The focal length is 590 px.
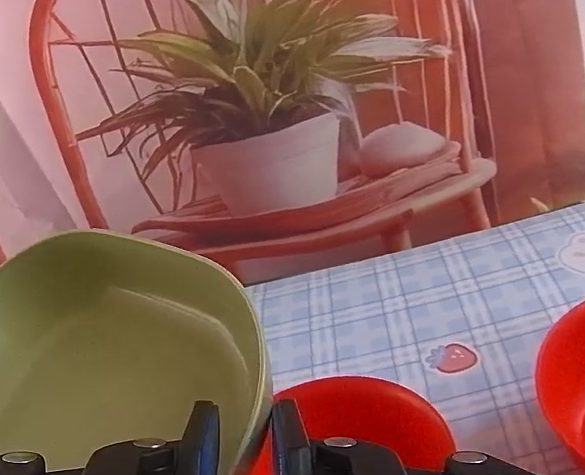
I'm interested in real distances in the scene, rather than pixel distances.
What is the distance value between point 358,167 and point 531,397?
331 mm

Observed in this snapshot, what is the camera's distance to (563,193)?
0.632 meters

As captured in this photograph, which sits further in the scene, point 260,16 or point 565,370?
point 260,16

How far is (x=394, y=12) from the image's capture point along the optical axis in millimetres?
517

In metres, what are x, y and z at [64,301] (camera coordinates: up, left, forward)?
(-0.020, 0.075, 0.187)

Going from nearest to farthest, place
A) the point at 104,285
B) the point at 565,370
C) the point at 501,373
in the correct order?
the point at 104,285 < the point at 565,370 < the point at 501,373

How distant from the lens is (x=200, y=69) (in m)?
0.538

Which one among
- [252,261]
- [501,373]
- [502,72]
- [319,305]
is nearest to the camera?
[501,373]

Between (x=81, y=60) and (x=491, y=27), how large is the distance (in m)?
0.387

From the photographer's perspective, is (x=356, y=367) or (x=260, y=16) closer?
(x=356, y=367)

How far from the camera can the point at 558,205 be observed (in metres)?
0.643

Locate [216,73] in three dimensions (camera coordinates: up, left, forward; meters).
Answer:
(0.152, 0.069, 0.540)

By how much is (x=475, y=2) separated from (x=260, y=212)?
0.987 ft

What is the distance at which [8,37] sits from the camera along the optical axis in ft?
1.659

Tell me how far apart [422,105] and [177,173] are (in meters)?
0.252

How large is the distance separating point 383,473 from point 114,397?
0.333 feet

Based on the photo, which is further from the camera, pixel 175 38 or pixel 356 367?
pixel 175 38

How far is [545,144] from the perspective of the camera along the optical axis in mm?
602

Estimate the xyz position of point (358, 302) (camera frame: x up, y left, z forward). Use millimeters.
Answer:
(-47, -48, 432)

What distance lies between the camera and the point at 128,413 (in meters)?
0.159

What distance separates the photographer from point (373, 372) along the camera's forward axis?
14.54 inches

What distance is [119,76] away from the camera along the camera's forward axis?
1.762ft

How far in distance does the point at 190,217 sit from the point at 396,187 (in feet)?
0.712
